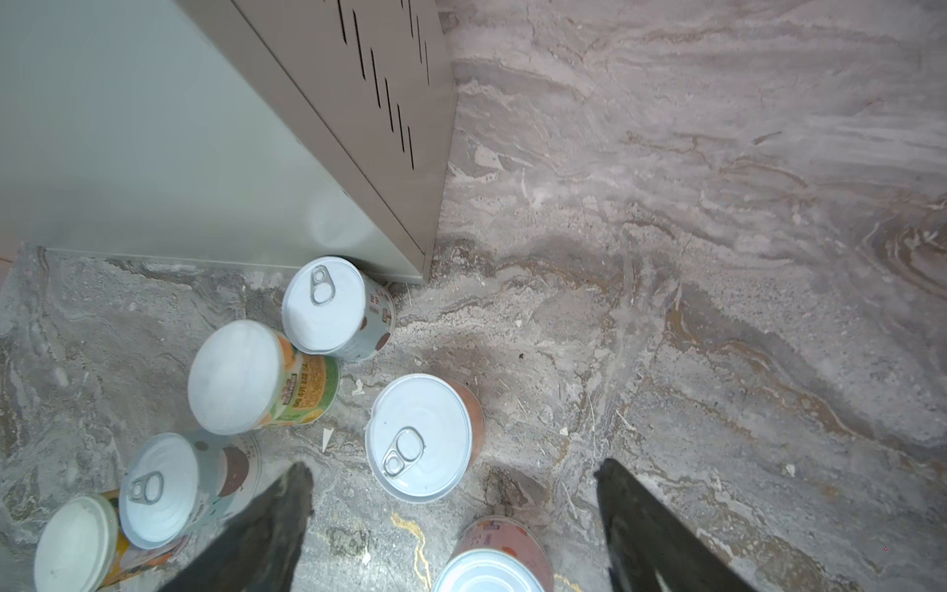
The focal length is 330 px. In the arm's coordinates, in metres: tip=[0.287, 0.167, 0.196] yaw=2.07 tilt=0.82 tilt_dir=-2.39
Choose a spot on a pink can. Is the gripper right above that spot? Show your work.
Pink can: pixel (497, 558)
Spot straight below the gripper: (506, 433)
Error right in the picture: about -0.003 m
Error up in the picture: about -0.060 m
Picture right, in the arm's axes = (cos(yaw), sin(yaw)) = (cos(2.07), sin(2.07)) = (-0.479, 0.878)
Picture up, in the arm's axes = (-sin(yaw), cos(yaw)) = (-0.878, -0.479)
Move = error right * picture right + error up * picture up = -0.003 * (-0.479, 0.878) + (-0.060) * (-0.878, -0.479) = (0.054, 0.026) m
Goal = tip + move = (0.287, 0.167) + (0.054, 0.026) = (0.341, 0.193) m
Length of the move = sqrt(0.054^2 + 0.026^2) = 0.060 m
Lined up (within 0.02 m)? 0.060 >= 0.02, so no
